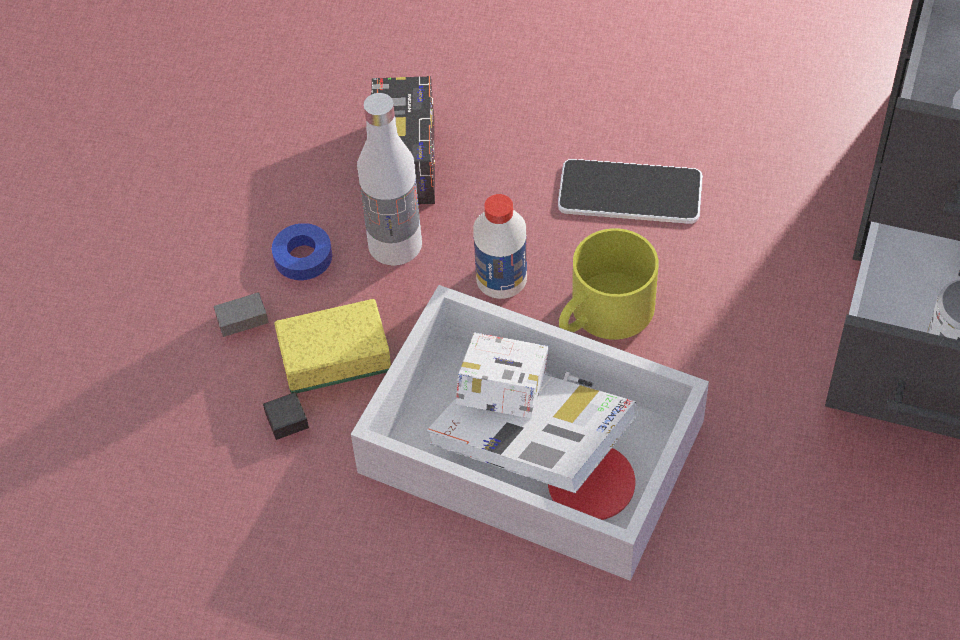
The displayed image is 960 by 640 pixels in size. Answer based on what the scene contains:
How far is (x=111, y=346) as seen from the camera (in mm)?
1892

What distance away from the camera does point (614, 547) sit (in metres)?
1.670

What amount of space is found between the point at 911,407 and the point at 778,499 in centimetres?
16.1

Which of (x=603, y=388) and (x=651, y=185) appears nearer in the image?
(x=603, y=388)

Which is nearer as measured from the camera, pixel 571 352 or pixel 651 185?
pixel 571 352

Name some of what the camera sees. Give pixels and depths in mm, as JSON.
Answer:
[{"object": "mug", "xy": [612, 274], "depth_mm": 1920}, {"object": "phone", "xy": [630, 191], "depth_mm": 1981}]

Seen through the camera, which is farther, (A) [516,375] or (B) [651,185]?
(B) [651,185]

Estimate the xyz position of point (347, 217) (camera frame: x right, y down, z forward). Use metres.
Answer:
(-0.150, -0.116, 1.984)

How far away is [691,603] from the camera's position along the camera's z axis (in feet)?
5.557

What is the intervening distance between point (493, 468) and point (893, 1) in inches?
32.29

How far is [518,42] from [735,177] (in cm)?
32.9

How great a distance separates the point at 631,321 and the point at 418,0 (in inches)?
22.34

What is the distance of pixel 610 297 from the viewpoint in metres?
1.814

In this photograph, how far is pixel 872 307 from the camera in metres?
1.877

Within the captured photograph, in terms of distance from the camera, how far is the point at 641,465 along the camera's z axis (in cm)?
178.1

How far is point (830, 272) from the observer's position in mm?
1917

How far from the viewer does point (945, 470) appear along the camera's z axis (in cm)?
176.9

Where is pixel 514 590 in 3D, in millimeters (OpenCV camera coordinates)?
(34, 264, 1708)
